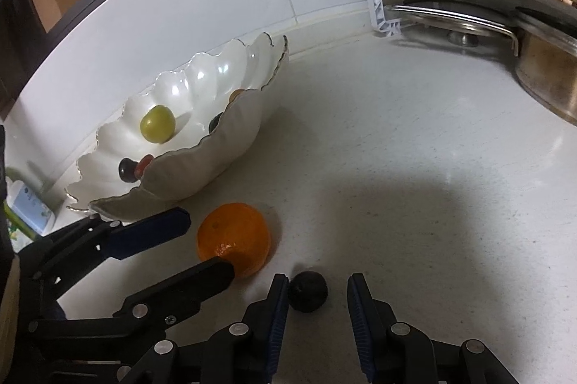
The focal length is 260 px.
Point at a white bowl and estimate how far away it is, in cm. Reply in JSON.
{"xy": [196, 93], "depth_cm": 30.3}
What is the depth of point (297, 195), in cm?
17.8
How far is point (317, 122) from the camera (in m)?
0.224
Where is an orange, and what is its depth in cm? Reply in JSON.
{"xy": [233, 233], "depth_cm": 13.1}
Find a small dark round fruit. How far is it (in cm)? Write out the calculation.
Location: (307, 292)
Opposite edges: (304, 271), (310, 312)
Apparent span = sqrt((310 - 304)^2 + (312 - 271)^2) = 41 px
Physical span ≈ 2.1 cm
Depth = focal length * physical span / apparent span = 260 * 2.1 / 41 = 13.3 cm
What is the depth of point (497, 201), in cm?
13.6
